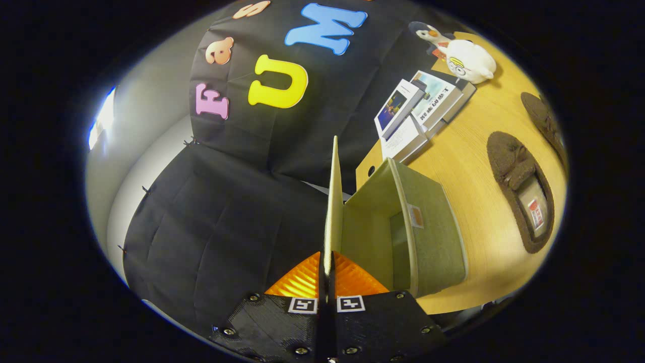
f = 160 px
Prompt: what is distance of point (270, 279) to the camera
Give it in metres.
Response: 0.639m

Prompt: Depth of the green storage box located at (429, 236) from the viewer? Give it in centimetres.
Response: 18.7cm

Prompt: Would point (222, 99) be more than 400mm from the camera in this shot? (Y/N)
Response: Y

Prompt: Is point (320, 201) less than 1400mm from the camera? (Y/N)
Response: Y

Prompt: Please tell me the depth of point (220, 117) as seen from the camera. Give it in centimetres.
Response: 79.1cm

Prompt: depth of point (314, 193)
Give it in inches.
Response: 42.6in

